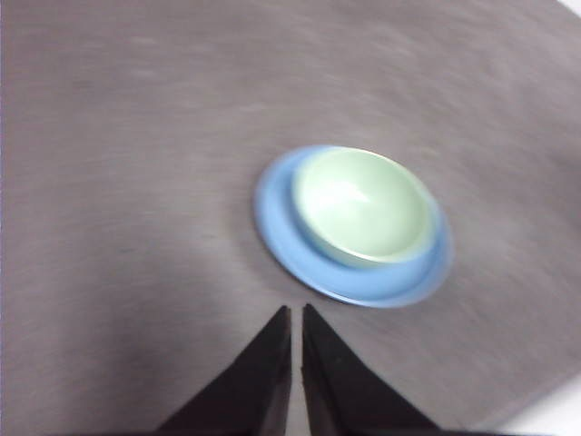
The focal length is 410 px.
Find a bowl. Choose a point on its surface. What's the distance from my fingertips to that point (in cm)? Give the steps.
Where the fingertips would meet: pixel (300, 317), depth ≈ 12.3 cm
Bowl: pixel (364, 209), depth ≈ 46.1 cm
Forward = object depth - fingertip depth = 46.1 - 12.3 = 33.8 cm
Right of the fingertips ≈ 7.4 cm
Down from the fingertips ≈ -4.0 cm
Distance = √(forward² + right² + down²) = √(33.8² + 7.4² + (-4.0)²) = 34.8 cm
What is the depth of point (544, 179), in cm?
56.9
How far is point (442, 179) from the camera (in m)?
0.53
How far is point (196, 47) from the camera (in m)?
0.59
